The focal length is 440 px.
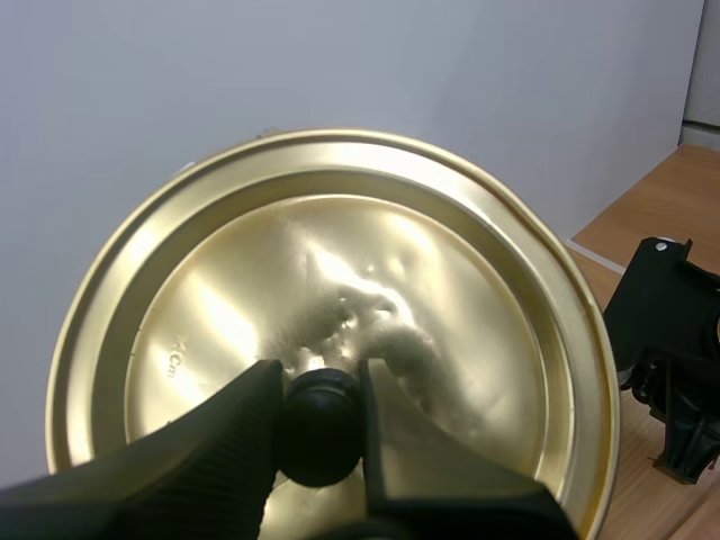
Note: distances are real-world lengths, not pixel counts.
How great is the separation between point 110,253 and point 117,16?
6.92 inches

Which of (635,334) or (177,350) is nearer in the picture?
(177,350)

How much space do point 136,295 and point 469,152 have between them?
376 mm

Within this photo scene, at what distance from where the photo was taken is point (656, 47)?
53.8 cm

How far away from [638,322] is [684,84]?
52.1 cm

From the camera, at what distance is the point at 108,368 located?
144 mm

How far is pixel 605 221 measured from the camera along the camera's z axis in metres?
0.65

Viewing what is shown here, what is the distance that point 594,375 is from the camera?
0.441 ft

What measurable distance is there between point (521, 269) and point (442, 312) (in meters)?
0.03

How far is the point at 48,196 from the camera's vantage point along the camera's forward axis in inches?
10.40

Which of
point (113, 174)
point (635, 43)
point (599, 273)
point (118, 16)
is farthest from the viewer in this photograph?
point (599, 273)

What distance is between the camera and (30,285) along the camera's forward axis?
283 millimetres

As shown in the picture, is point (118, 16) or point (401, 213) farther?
point (118, 16)

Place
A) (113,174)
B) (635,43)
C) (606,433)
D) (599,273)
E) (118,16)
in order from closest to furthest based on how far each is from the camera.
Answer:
(606,433) < (118,16) < (113,174) < (635,43) < (599,273)

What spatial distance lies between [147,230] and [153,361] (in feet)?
0.14

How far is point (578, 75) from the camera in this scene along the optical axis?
48.4 centimetres

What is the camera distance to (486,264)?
0.468ft

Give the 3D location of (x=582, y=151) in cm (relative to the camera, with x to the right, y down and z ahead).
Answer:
(27.5, -15.1, 55.8)

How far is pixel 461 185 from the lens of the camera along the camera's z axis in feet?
0.45

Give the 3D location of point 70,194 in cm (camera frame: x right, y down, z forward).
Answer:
(-18.6, -4.7, 27.0)

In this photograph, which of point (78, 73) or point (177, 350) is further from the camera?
point (78, 73)

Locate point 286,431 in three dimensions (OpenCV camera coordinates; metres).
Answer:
(-0.021, 0.042, 0.113)

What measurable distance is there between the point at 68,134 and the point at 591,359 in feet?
0.96
